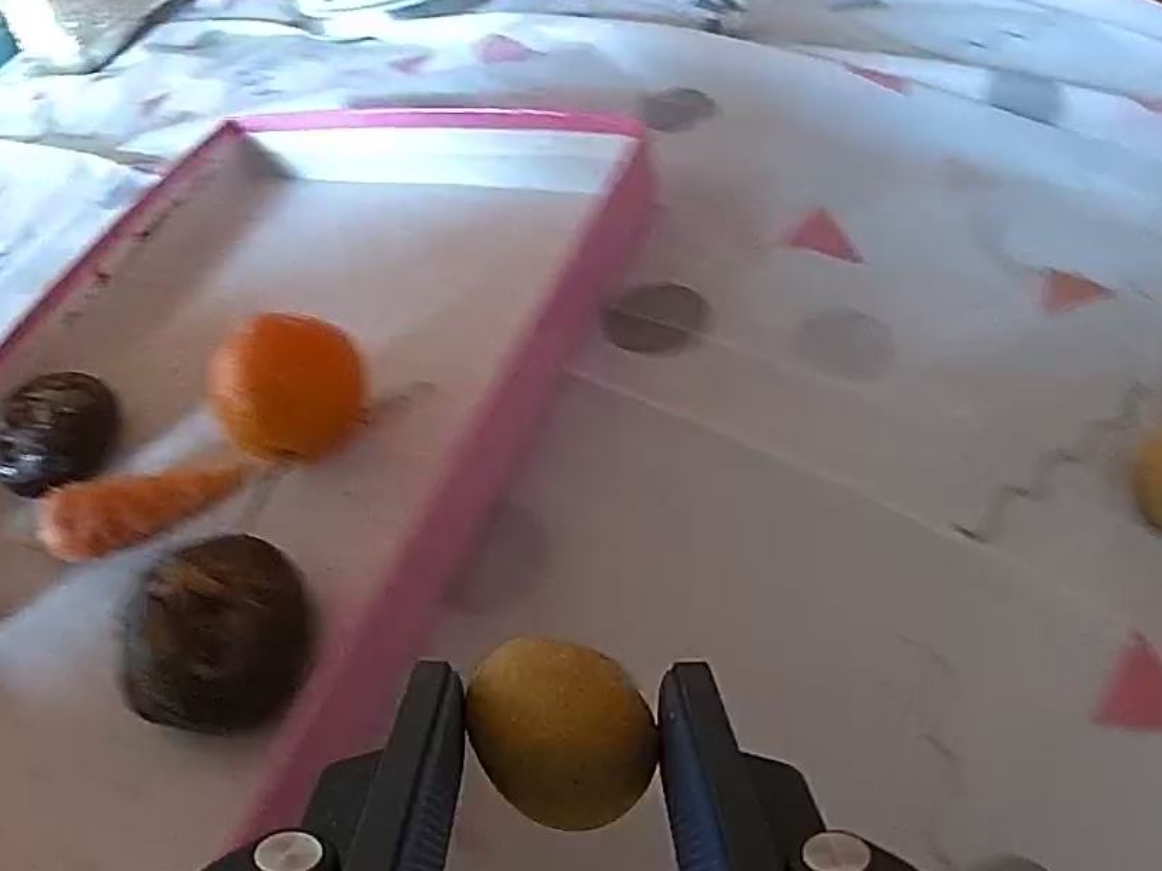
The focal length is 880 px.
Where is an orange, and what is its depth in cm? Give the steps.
Location: (284, 384)
Opposite edges: (208, 387), (371, 387)
Apparent size = 371 − 208 = 163 px
True size ≈ 4.2 cm
Distance = focal length × true size / apparent size = 880 × 4.2 / 163 = 22.7 cm
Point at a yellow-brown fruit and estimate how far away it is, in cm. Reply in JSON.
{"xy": [562, 749], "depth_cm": 10.8}
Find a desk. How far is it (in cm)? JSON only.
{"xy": [863, 542], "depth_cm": 19.6}
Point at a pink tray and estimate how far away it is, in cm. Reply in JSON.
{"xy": [435, 521], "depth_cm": 18.6}
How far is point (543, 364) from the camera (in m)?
0.226
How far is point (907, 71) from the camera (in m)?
0.295
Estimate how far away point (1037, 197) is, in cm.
26.6
